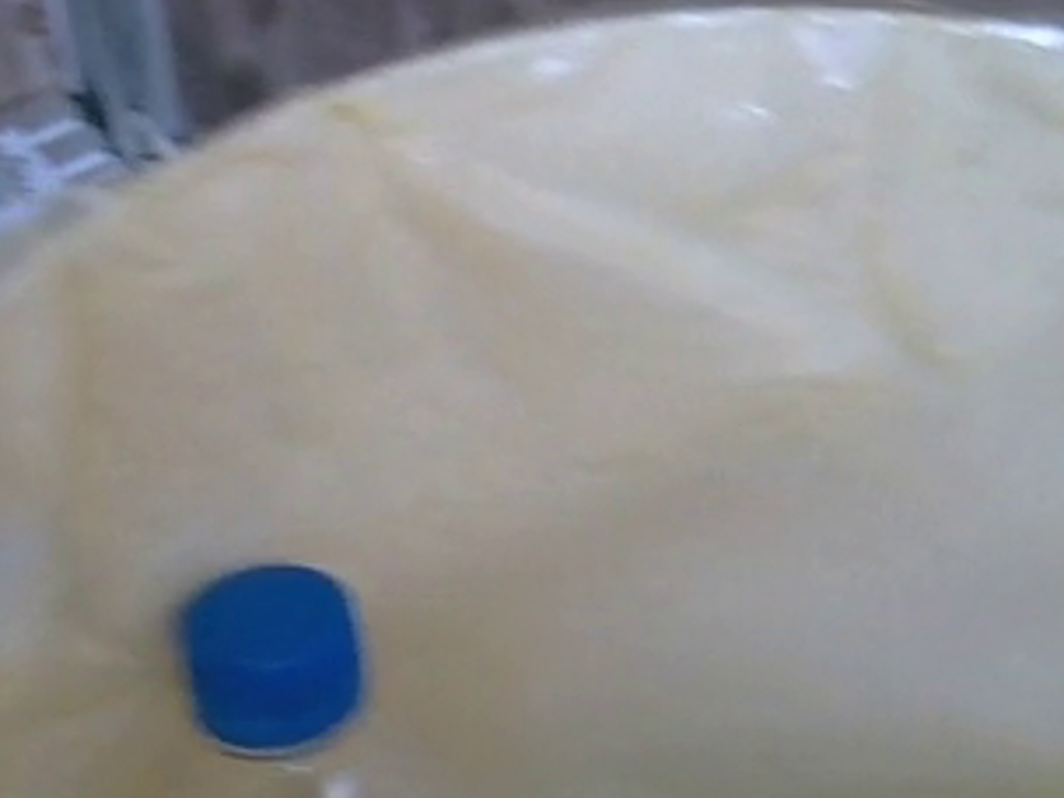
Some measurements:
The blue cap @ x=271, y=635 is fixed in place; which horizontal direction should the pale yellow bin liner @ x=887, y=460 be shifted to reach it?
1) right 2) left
2

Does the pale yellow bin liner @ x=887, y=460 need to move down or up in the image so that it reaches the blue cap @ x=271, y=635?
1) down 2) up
1

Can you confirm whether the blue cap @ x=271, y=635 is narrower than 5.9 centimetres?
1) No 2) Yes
2

